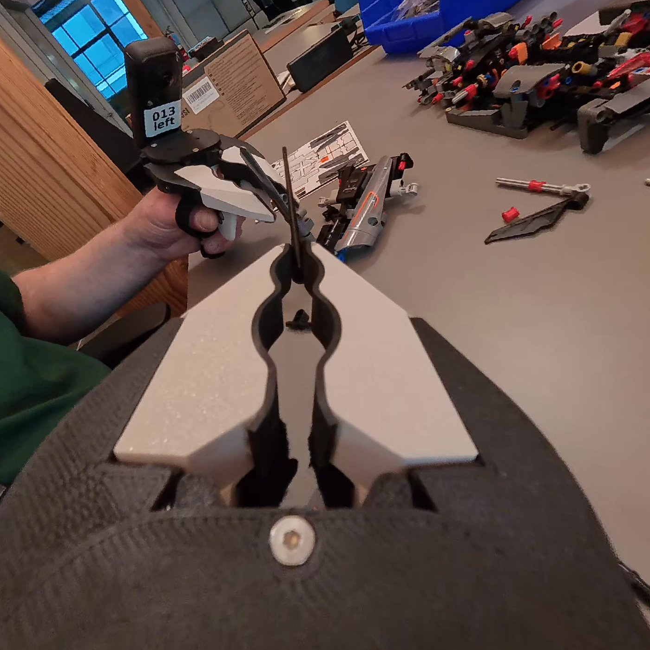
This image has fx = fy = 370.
Of the spot at pixel (469, 51) and the spot at pixel (478, 287), the shallower in depth is the spot at pixel (478, 287).
The distance of the spot at pixel (498, 434) from the spot at pixel (625, 166) is about 253 millimeters.
Measured from the camera, the farther of the spot at pixel (498, 434) and the spot at pixel (625, 166) is the spot at pixel (625, 166).
Measured from the camera, the spot at pixel (410, 178) is 339 millimeters away.
